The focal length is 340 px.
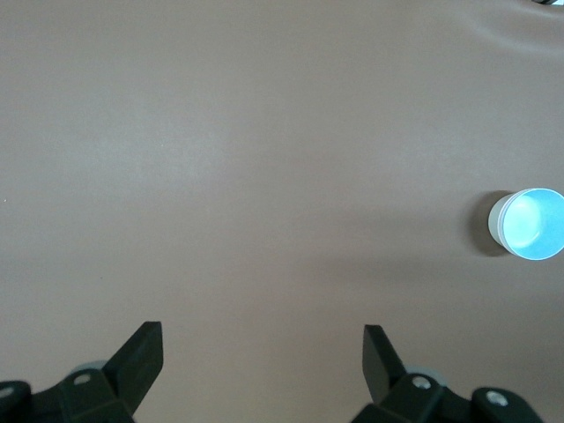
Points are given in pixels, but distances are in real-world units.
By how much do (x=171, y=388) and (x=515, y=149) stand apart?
0.76 m

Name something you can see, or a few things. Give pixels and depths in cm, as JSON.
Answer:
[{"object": "blue bowl", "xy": [534, 225], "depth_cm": 60.1}, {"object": "whitish wall", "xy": [498, 221], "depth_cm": 58.1}]

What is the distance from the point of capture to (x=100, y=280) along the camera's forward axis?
0.60 metres

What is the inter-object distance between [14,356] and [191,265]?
1.185ft

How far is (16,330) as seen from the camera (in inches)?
23.87

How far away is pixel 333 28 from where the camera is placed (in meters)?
0.57

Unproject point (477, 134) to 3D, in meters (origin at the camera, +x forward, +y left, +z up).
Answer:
(0.598, -0.340, 0.143)

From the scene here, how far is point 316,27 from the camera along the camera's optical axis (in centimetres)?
57.2

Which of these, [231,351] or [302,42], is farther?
[231,351]

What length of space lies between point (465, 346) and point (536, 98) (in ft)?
1.53

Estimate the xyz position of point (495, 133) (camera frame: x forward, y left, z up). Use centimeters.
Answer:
(59.9, -37.3, 14.5)

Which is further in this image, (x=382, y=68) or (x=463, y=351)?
(x=463, y=351)

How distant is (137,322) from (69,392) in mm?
568

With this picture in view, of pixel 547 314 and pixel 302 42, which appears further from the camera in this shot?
pixel 547 314

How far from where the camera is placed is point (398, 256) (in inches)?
24.22

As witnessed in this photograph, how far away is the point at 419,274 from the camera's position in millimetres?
619

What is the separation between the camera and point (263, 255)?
0.61 metres

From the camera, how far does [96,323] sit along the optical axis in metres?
0.61
